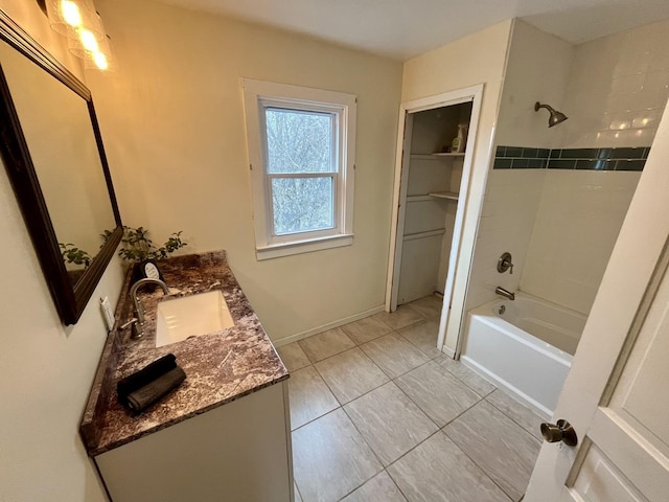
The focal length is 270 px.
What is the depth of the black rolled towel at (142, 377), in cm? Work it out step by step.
Endpoints: (117, 393), (175, 356)
Actual size ≈ 21.8 cm
Size in the image = √((175 − 117)² + (393 − 356)²) = 69 px
Depth = focal length × actual size ÷ size in the image = 270 × 21.8 ÷ 69 = 85.3 cm
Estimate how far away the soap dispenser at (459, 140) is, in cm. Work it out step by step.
Endpoints: (462, 123), (457, 153)
Actual size ≈ 27.2 cm
Size in the image = √((462 − 457)² + (153 − 123)²) = 30 px
Depth = focal length × actual size ÷ size in the image = 270 × 27.2 ÷ 30 = 244.8 cm
